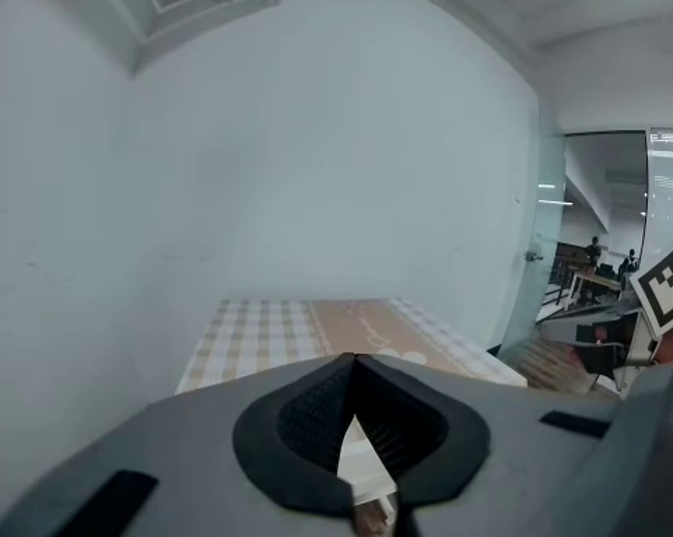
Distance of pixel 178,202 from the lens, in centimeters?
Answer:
66.0 cm.
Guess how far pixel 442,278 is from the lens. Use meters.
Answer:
1.126 m.
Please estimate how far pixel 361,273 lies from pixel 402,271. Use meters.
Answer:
0.224 m.
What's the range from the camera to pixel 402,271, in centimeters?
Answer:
102.1 cm.
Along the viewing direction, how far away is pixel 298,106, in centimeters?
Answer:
68.3 cm.
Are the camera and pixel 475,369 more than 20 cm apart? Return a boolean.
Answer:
True
